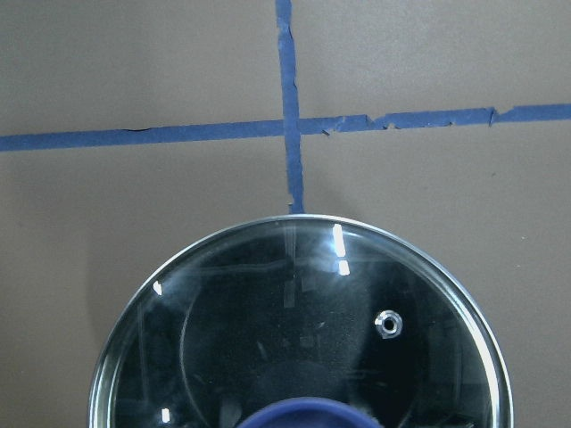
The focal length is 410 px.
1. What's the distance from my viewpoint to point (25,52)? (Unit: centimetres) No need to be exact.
26 centimeters
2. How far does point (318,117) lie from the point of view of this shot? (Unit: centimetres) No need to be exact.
26 centimeters
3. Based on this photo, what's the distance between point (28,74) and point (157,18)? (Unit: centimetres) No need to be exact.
9 centimeters
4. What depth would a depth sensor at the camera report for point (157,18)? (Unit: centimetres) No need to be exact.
26 centimeters
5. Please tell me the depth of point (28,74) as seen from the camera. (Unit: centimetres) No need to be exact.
26 centimeters
